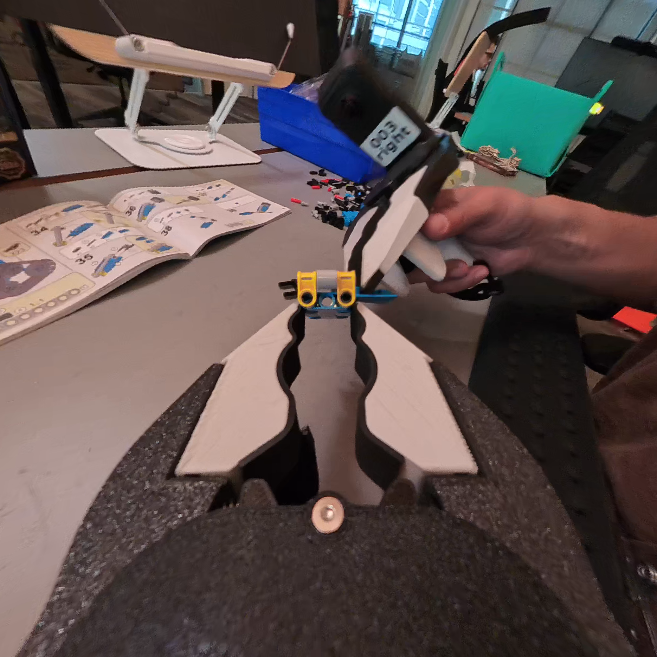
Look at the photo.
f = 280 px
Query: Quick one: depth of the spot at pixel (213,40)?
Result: 37.8 centimeters
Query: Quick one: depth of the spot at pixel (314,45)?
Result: 49.2 centimeters
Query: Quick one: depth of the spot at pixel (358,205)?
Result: 48.7 centimeters
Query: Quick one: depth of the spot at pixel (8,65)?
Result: 229.4 centimeters
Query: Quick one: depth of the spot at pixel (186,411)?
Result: 7.6 centimeters
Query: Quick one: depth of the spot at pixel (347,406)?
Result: 21.2 centimeters
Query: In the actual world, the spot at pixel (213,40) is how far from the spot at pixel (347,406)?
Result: 49.6 centimeters
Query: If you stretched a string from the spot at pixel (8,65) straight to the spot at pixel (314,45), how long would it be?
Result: 347.8 centimeters
